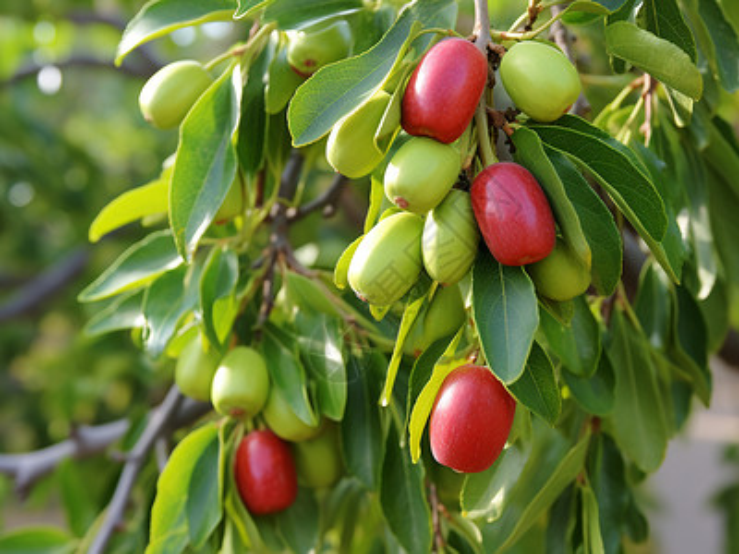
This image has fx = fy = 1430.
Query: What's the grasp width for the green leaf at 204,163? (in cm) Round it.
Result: Approx. 2 cm.
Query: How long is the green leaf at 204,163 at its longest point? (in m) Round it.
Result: Approx. 0.07 m.
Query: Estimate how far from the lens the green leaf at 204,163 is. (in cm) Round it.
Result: Approx. 49 cm.
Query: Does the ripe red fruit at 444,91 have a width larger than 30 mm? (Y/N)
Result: N.
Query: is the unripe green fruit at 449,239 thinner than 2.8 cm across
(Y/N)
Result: Y.
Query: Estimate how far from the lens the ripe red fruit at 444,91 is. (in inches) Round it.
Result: Approx. 15 in.
